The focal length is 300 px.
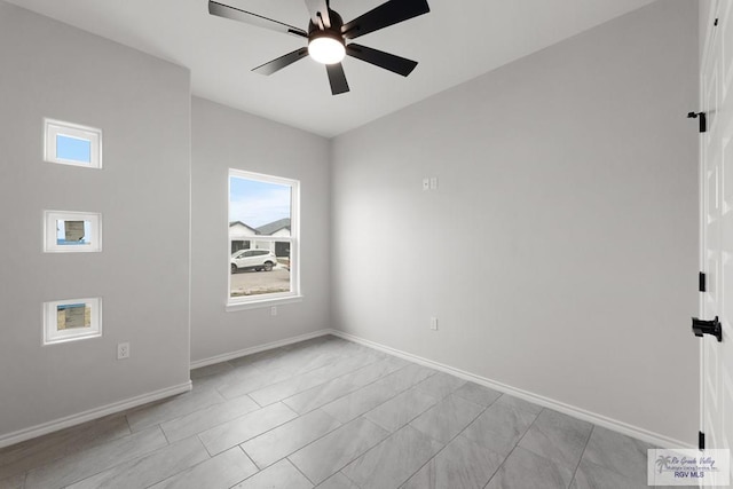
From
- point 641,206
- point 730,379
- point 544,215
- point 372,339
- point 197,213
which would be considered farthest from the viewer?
point 372,339

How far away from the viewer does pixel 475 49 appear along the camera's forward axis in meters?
2.47

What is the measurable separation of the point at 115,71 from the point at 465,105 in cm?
302

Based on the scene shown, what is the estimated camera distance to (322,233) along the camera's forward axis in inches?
175

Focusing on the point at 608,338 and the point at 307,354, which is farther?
the point at 307,354

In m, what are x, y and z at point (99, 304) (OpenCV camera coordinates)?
(-2.09, 0.47, 2.37)

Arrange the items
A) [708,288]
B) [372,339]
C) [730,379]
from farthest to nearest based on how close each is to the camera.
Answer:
[372,339] → [708,288] → [730,379]

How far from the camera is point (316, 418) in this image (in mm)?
2289

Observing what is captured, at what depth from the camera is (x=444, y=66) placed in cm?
271

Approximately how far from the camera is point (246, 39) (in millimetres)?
2369

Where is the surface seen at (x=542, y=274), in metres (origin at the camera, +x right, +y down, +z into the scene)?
(1.43, 0.24, 2.46)

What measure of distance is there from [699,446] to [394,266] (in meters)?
2.61

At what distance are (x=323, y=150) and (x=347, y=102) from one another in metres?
1.15

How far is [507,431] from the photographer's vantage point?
212 cm

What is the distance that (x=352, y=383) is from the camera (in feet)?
9.43

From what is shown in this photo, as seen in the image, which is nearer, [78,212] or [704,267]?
[704,267]

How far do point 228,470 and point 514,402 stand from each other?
216cm

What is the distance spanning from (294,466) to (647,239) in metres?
2.66

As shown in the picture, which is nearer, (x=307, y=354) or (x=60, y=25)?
(x=60, y=25)

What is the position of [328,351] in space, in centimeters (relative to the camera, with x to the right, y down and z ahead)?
(-47, 131, 372)

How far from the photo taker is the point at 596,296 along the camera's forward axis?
221 cm

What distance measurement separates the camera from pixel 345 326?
14.0ft

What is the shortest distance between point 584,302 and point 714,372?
1003 mm
